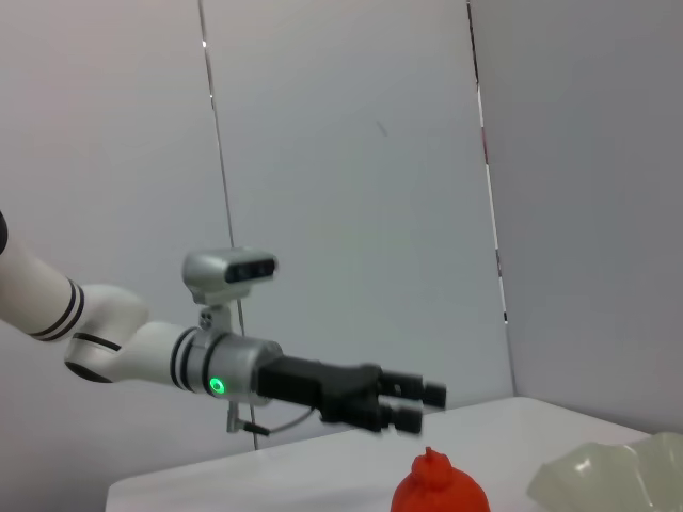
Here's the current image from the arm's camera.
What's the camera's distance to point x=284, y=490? Around 70.8 centimetres
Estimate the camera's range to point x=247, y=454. Around 85.4 centimetres
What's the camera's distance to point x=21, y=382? Around 78.3 centimetres
